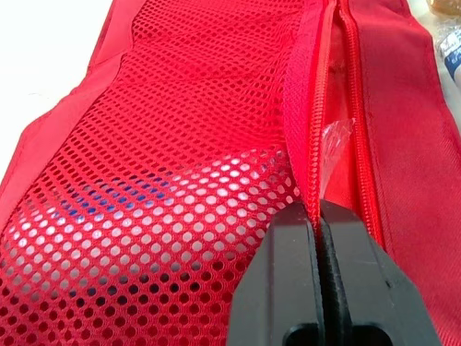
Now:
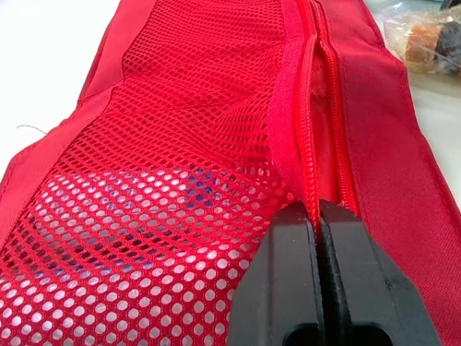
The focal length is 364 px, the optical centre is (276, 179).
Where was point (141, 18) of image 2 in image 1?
out of view
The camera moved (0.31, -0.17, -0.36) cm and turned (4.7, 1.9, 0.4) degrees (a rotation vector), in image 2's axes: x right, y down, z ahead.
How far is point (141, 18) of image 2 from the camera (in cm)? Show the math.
Match in image 1: out of view, so can't triangulate
Estimated depth: about 23.1 cm
